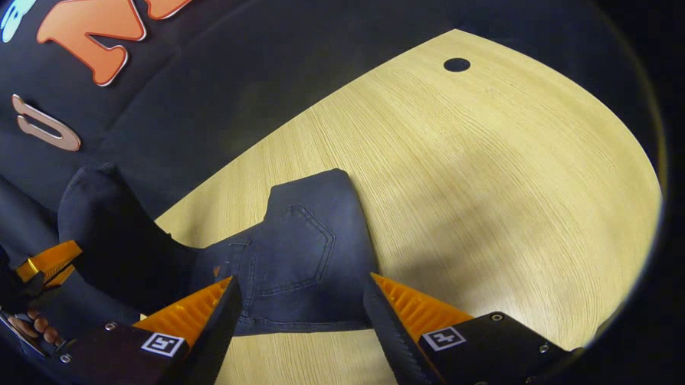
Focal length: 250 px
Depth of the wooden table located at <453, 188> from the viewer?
27.7 centimeters
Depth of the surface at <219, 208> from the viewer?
50.9 centimeters
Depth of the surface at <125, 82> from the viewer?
30.9 centimeters
